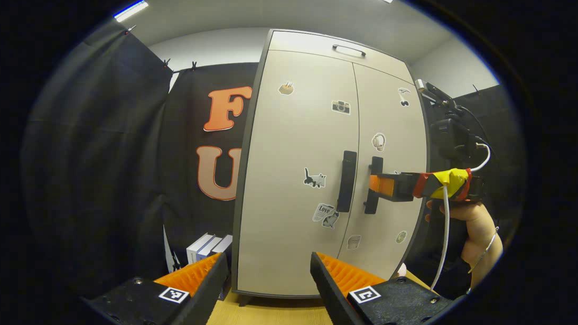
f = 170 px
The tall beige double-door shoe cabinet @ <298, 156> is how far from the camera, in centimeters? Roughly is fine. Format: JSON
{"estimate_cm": 38}
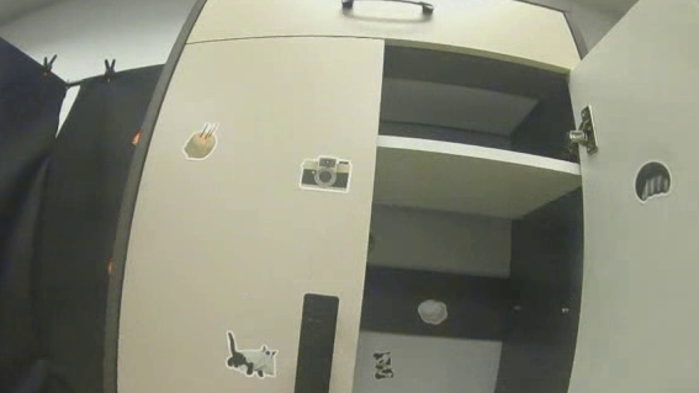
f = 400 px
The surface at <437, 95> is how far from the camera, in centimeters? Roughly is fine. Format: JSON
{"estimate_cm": 58}
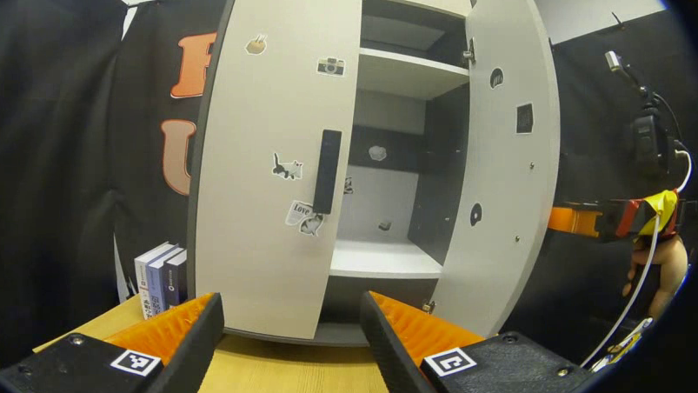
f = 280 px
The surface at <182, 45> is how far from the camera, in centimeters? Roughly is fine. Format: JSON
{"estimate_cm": 81}
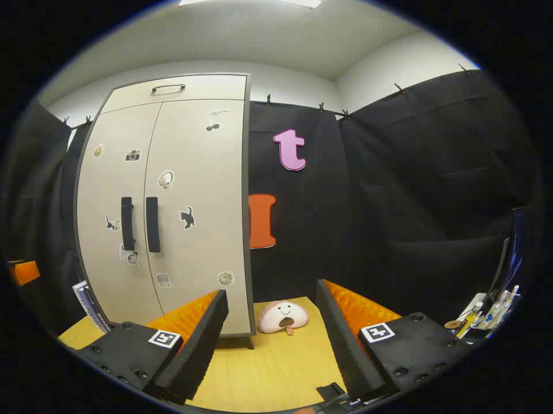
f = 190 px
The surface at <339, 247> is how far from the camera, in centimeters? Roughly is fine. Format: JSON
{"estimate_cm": 112}
